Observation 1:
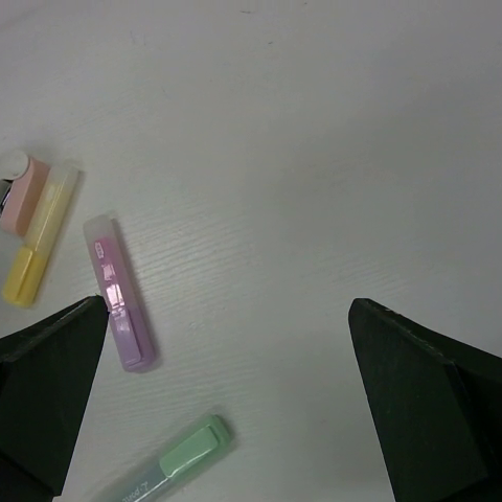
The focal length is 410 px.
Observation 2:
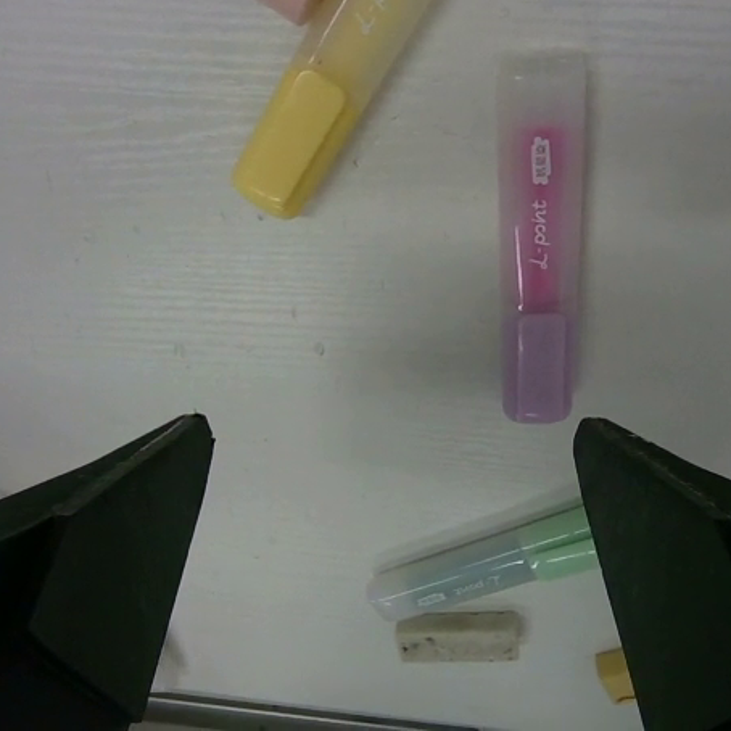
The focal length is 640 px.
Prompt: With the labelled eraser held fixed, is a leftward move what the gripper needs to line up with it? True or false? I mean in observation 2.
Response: false

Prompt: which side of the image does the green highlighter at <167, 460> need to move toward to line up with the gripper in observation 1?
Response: right

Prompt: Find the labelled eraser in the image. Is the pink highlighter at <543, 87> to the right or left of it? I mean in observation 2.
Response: right

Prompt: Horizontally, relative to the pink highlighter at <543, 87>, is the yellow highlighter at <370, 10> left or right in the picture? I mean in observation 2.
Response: left

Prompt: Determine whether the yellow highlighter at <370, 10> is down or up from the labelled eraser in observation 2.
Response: up

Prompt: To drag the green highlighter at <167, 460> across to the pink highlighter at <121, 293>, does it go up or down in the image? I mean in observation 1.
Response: up

